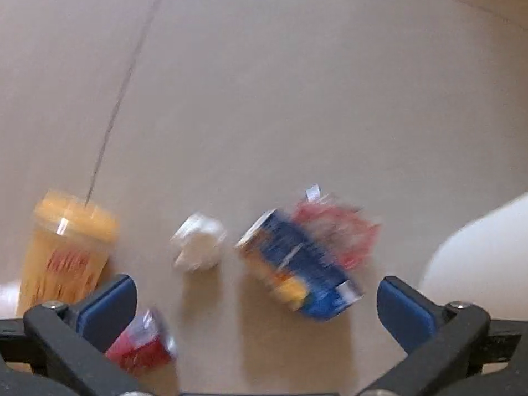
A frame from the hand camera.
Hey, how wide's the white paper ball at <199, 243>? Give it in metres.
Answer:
0.049 m.
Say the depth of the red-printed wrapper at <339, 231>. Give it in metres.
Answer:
0.405 m.
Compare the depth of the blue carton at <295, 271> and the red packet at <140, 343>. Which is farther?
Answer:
The blue carton.
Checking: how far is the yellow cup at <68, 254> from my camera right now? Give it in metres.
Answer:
0.281 m.
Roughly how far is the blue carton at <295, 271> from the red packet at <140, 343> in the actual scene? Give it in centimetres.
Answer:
14.8 cm.
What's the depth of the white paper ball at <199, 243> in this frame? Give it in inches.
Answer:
14.2 in.
